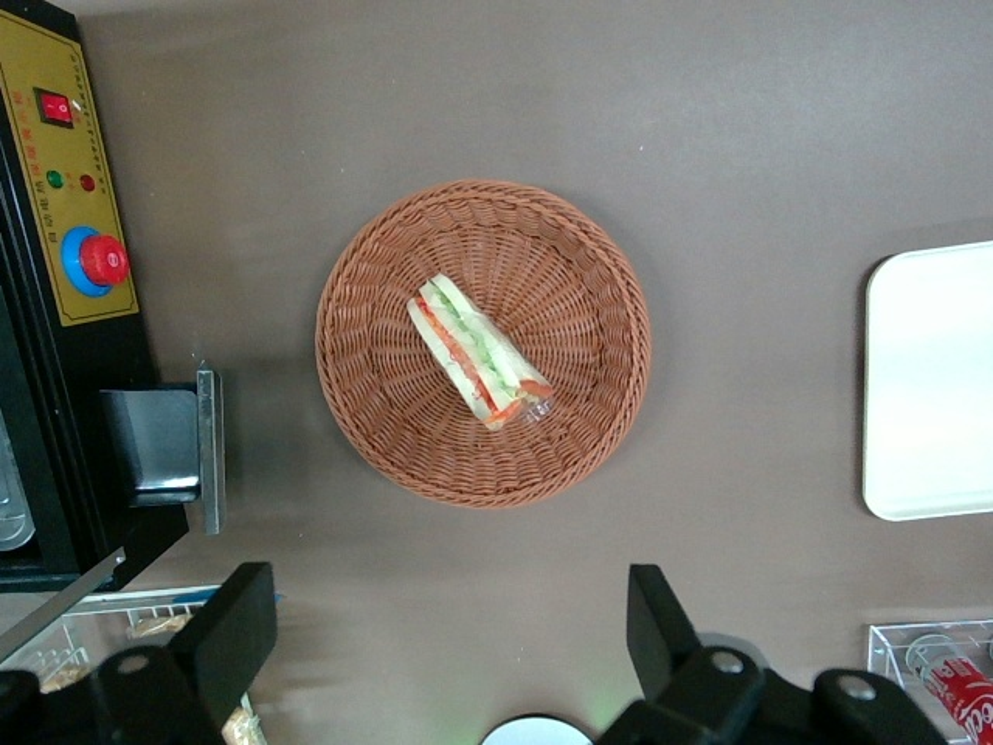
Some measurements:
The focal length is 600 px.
In the wrist view, the vertical jog that puts the tool tip in line with the sandwich is two centimetres up.
Along the gripper's pointing direction, the sandwich lies ahead of the fingertips by thirty-three centimetres.
The basket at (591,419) lies roughly forty-one centimetres from the fingertips.
